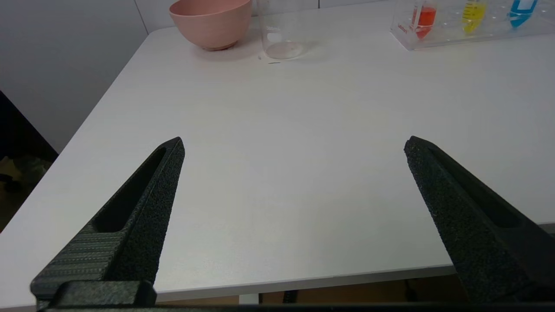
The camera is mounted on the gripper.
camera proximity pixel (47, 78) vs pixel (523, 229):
pixel (523, 229)
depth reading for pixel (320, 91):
380 millimeters
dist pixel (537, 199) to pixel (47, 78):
972 millimeters
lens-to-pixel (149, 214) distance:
84 millimeters
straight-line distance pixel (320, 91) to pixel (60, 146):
894 millimeters
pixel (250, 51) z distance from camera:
488 millimeters
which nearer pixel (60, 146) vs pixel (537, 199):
pixel (537, 199)
